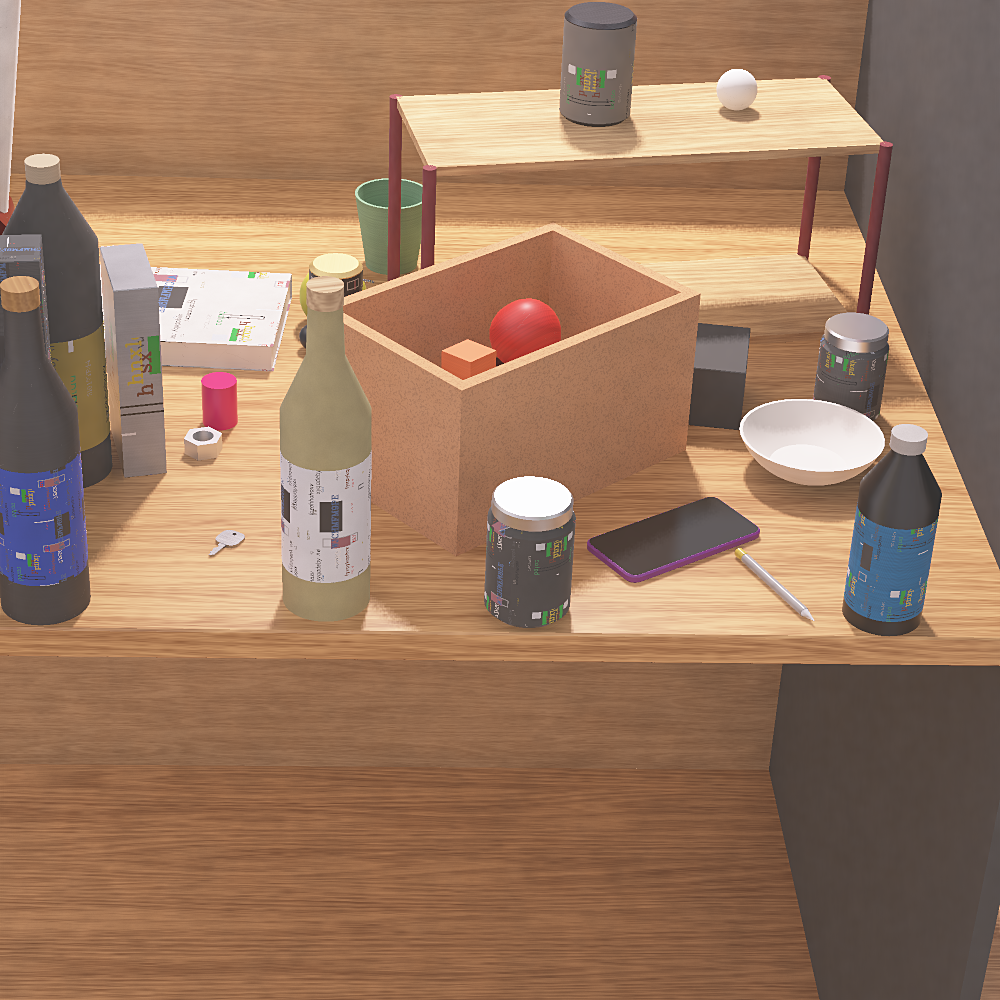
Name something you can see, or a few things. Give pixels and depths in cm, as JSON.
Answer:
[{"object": "ball", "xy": [737, 89], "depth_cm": 229.7}, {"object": "phone", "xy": [672, 539], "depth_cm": 200.6}]

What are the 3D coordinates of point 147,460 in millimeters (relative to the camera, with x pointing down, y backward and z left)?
(-37, -2073, 330)

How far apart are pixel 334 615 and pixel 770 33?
1.07 m

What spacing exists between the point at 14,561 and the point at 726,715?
1503mm

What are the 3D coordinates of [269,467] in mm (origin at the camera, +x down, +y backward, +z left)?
(-31, -2102, 219)

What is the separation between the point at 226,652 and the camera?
1.89m

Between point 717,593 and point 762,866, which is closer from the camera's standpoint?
point 717,593

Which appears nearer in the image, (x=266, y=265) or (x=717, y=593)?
(x=717, y=593)

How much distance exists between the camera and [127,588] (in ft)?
6.30

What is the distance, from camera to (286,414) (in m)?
1.80

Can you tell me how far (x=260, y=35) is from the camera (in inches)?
101.60

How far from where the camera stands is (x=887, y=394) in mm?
2273

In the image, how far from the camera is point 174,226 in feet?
8.37

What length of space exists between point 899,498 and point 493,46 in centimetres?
98.8

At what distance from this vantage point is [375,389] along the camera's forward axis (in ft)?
6.53

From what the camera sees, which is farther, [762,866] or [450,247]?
[762,866]

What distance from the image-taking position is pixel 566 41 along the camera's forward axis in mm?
2244

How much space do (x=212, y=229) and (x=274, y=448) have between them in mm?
504
